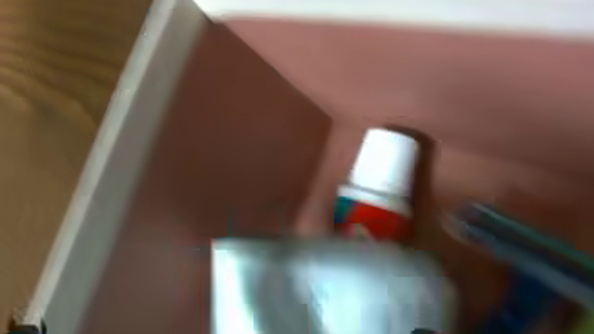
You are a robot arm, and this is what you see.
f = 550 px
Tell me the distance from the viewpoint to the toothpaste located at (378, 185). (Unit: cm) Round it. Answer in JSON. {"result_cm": 16}
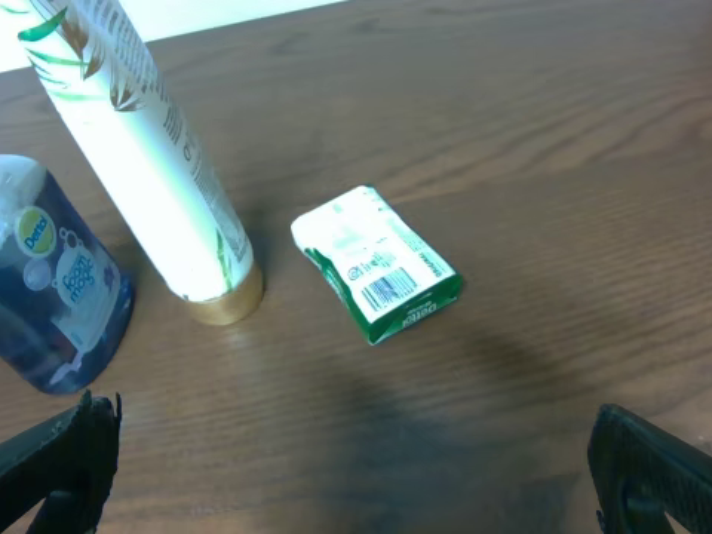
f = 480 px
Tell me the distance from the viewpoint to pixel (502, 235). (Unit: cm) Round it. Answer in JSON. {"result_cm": 29}
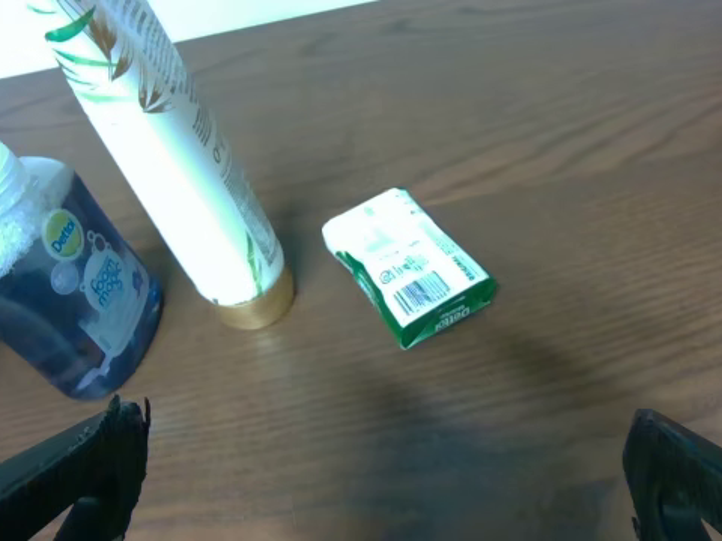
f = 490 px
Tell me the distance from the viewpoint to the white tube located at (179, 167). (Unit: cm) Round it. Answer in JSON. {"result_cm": 19}
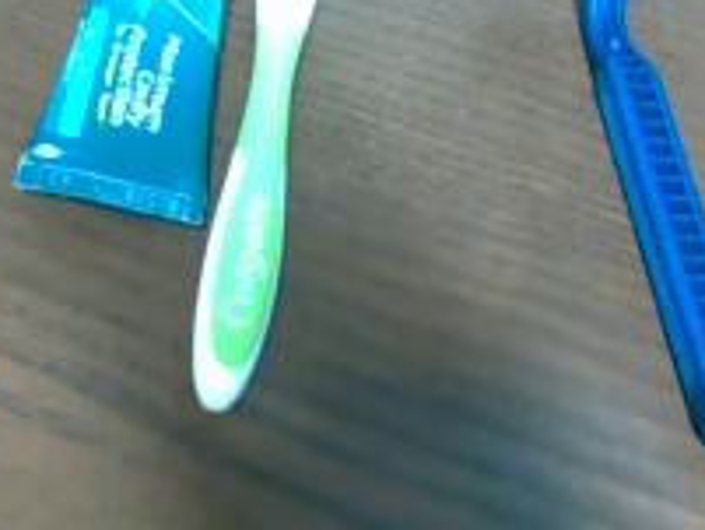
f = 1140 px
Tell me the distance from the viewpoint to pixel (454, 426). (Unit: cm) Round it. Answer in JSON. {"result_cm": 20}
